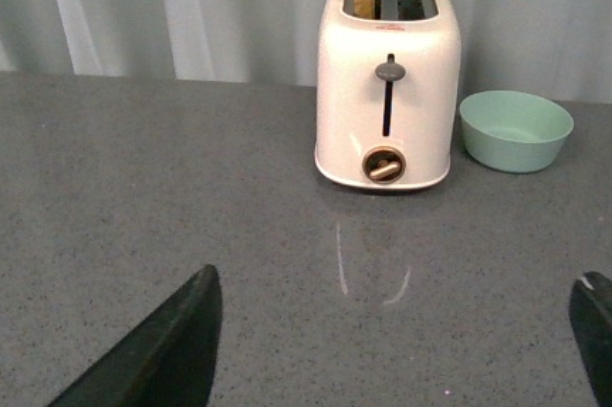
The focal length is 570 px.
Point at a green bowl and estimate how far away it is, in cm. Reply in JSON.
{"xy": [536, 126], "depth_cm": 65.2}
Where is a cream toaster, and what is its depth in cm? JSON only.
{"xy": [388, 68], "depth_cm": 45.6}
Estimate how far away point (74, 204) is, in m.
0.54
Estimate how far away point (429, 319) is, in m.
0.42
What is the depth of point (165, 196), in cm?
55.2
